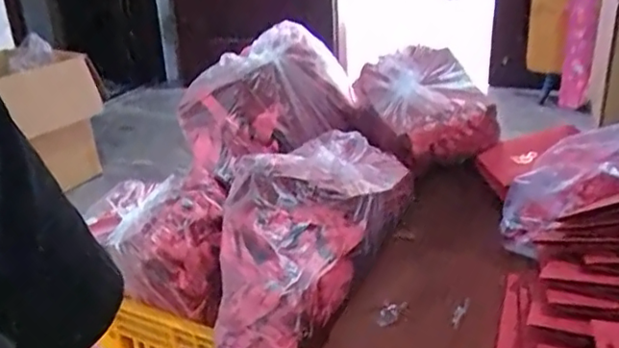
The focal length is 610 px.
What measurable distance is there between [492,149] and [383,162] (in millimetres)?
156

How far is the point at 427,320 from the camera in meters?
0.519

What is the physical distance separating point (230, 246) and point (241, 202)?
0.164ft

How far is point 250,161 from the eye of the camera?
0.673 meters

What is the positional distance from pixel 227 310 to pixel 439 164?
32.5 centimetres

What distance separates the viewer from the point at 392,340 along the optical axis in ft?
1.690

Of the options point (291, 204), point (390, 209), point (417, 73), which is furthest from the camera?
point (417, 73)

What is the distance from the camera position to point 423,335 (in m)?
0.512

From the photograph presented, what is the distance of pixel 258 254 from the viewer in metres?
0.626

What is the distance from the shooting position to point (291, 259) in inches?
23.66

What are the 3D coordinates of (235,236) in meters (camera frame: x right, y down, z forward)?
(-0.080, 0.066, 0.652)

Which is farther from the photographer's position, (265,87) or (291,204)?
(265,87)

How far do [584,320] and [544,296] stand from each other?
0.045 metres

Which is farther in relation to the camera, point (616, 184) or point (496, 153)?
point (496, 153)

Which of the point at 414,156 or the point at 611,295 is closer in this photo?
the point at 611,295

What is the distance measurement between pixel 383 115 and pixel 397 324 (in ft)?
1.201

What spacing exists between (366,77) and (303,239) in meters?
0.362

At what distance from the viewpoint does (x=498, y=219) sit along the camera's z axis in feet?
2.063

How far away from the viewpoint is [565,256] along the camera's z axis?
520 mm

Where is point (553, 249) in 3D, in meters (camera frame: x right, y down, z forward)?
(0.214, 0.066, 0.534)

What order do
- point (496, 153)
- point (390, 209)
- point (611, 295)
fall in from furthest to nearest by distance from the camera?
point (496, 153)
point (390, 209)
point (611, 295)

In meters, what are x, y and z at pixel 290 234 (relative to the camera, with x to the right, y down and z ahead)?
(-0.019, 0.060, 0.603)

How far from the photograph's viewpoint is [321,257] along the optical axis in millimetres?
600
